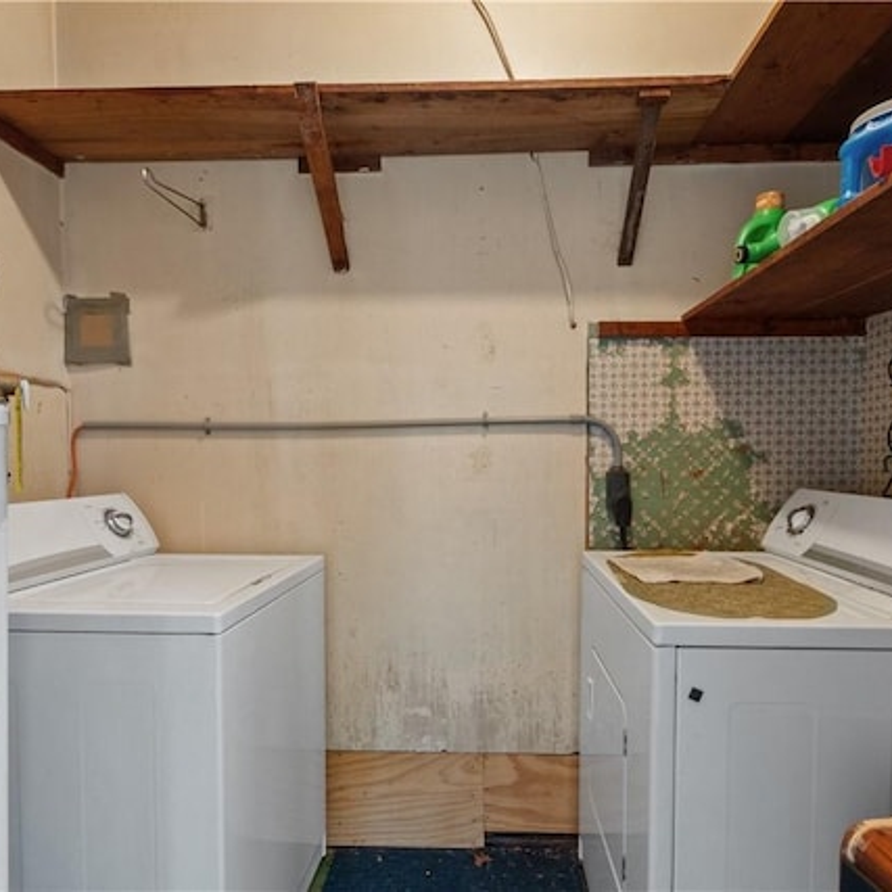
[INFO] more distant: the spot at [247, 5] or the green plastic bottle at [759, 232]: the spot at [247, 5]
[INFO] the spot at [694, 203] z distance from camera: 190 centimeters
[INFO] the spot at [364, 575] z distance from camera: 195 centimeters
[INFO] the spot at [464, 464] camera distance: 194 centimeters
